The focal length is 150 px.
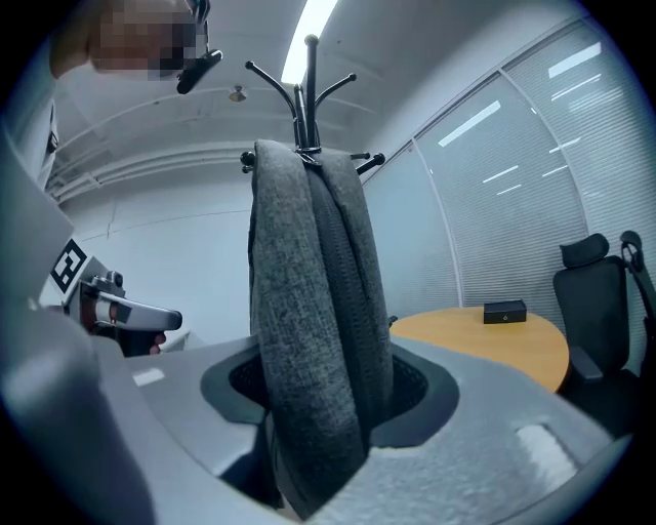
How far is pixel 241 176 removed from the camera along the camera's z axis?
1760 millimetres

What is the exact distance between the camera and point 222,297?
1.511 meters

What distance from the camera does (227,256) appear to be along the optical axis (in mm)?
1595

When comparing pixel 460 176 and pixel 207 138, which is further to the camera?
pixel 207 138

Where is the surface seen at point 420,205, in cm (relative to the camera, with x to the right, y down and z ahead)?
(86.9, -50.2, 130.2)

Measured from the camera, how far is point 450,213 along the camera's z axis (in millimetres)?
1058

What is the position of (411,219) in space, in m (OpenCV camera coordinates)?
(0.829, -0.388, 1.426)

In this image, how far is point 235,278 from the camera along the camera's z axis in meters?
1.597

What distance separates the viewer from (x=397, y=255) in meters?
1.673

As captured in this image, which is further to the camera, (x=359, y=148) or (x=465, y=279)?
(x=359, y=148)

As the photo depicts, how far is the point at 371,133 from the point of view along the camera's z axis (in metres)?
1.624

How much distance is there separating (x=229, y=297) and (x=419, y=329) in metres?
1.817

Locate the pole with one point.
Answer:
(311,91)

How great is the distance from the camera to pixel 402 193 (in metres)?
1.461

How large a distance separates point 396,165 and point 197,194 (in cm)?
238.3

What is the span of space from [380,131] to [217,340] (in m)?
3.072

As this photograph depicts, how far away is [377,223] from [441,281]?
3.328ft

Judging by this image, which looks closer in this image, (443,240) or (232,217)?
(443,240)
